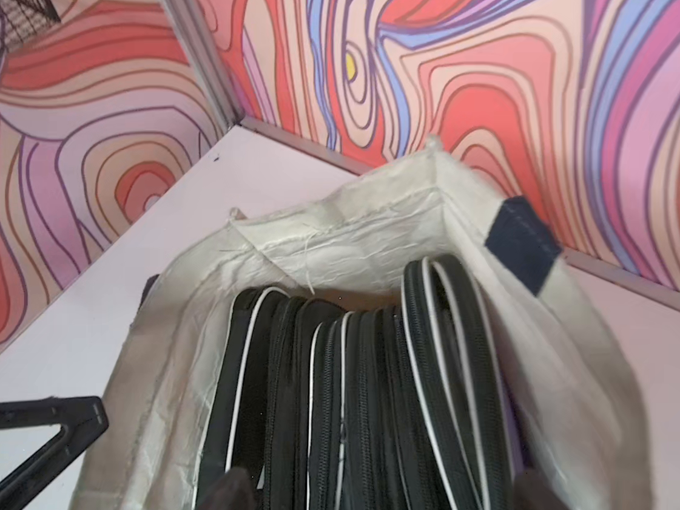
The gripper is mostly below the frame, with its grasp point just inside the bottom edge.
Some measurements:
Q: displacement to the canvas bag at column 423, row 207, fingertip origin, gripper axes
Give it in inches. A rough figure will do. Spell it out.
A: right: one inch, up: zero inches, forward: seven inches
